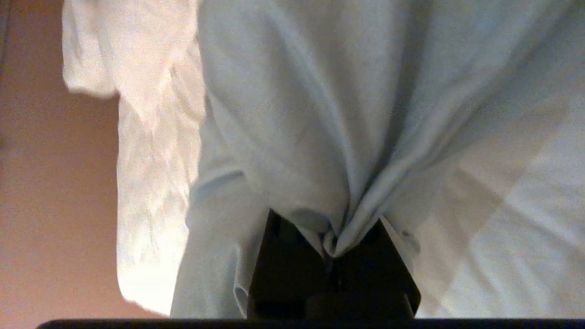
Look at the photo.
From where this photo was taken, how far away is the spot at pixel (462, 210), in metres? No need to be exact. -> ~0.27 metres
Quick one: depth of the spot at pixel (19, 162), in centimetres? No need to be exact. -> ~169 centimetres
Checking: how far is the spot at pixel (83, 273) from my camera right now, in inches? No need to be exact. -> ~69 inches
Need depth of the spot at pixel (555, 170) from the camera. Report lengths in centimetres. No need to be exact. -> ~23 centimetres
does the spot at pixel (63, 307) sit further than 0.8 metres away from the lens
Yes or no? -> Yes
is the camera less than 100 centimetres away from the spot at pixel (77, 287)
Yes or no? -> No
